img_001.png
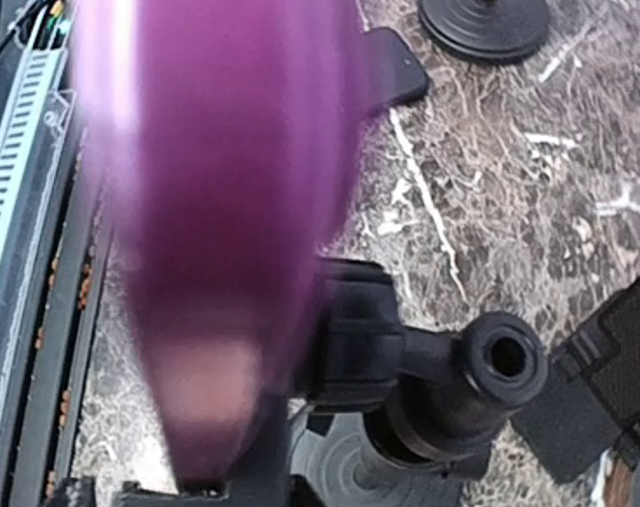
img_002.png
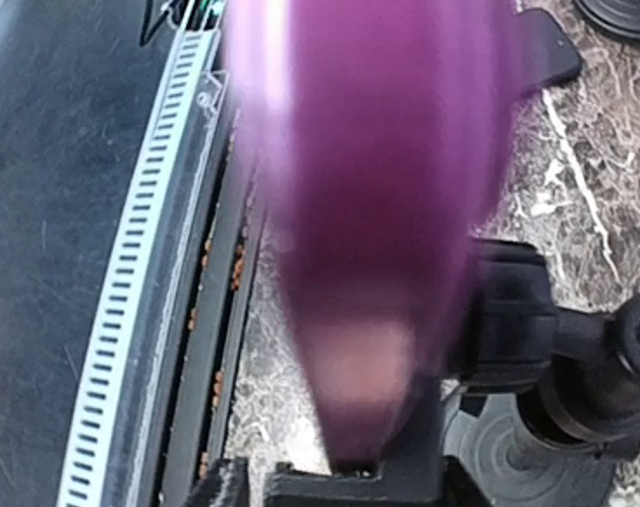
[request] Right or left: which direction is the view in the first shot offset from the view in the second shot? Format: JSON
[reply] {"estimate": "right"}
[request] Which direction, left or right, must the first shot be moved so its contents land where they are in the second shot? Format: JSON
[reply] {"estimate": "right"}
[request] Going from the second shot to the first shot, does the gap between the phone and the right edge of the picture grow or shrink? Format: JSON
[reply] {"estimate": "grow"}
